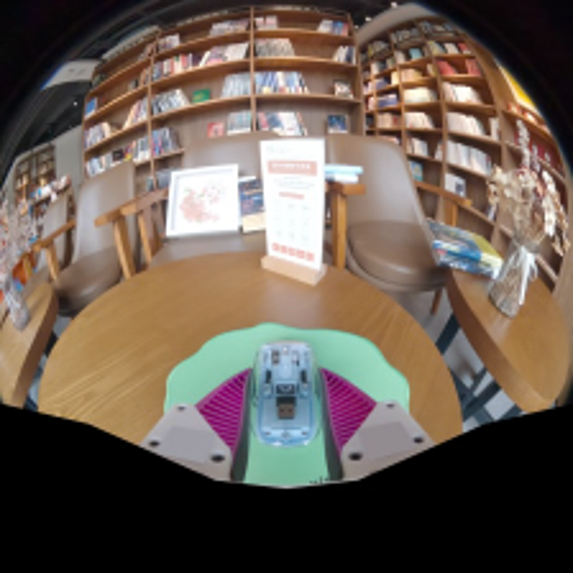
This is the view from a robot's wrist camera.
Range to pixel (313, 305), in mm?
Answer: 314 millimeters
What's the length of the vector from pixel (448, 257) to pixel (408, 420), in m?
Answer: 0.449 meters
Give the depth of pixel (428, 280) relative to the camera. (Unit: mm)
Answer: 590 millimeters
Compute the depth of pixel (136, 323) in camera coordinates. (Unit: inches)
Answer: 11.1 inches
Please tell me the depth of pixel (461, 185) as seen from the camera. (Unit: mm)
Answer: 1571 millimeters
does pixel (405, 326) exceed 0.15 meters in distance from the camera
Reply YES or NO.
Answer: YES
